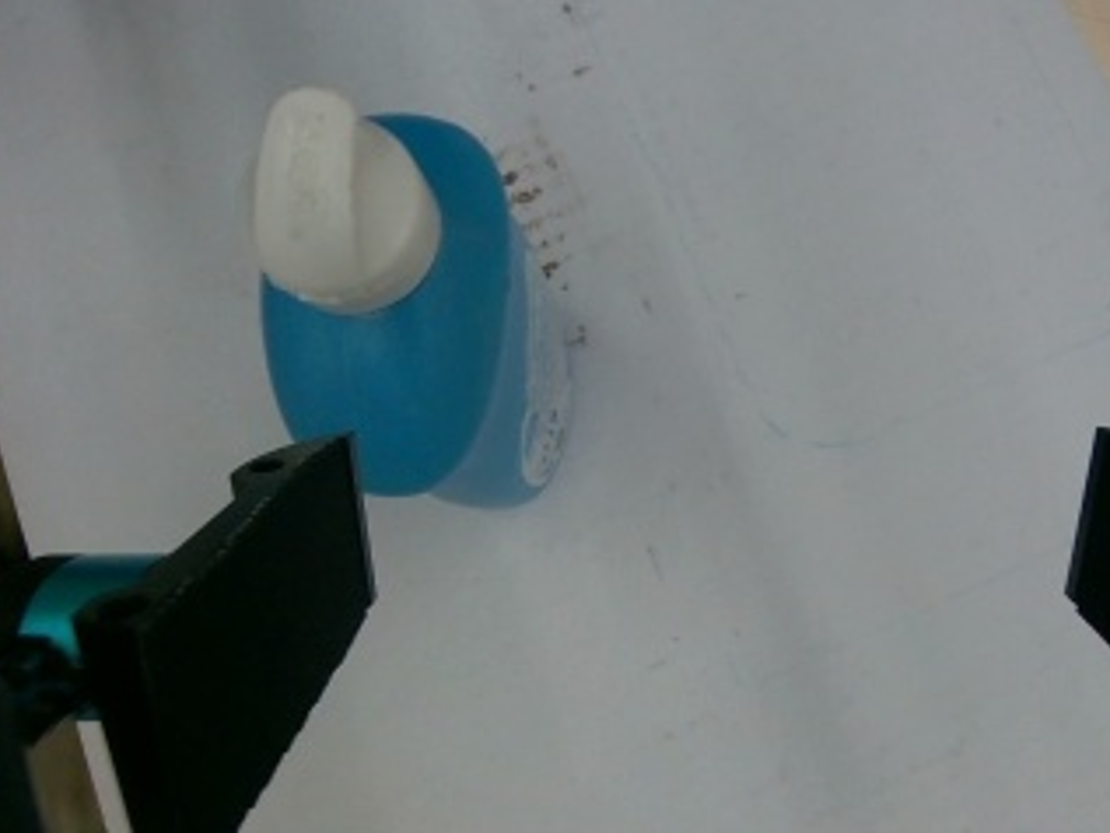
A grasp on the white cap requires a jaw opening of about 3 centimetres.
From the bottle at column 411, row 334 to the white cap at column 344, row 204 it is 3 centimetres.
The white cap appears at a camera distance of 12 centimetres.
